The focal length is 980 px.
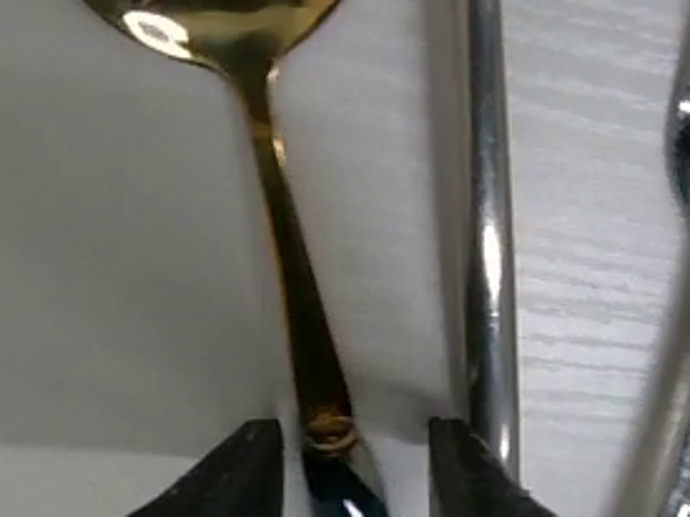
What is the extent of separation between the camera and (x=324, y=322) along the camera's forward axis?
0.453ft

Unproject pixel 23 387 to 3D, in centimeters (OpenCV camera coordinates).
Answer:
(-4.6, 1.9, 14.2)

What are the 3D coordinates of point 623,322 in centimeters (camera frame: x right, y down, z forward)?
(4.2, 1.0, 14.4)

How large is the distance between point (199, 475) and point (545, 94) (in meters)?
0.065

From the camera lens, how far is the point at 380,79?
0.127m

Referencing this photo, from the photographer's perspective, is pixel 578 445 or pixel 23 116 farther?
pixel 578 445

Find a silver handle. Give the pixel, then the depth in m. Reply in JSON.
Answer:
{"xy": [472, 94], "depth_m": 0.127}

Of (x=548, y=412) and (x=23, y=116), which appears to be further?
(x=548, y=412)

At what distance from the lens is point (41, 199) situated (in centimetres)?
13.1

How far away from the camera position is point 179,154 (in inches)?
5.09

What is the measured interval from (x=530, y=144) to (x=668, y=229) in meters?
0.025

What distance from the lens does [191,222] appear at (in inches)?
5.25

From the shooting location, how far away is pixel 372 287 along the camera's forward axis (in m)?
0.139

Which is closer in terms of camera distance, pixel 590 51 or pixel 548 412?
pixel 590 51

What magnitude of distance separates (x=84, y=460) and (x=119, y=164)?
0.157 feet

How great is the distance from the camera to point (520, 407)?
150 millimetres

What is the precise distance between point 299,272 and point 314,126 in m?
0.020

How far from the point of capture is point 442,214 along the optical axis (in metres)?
0.135
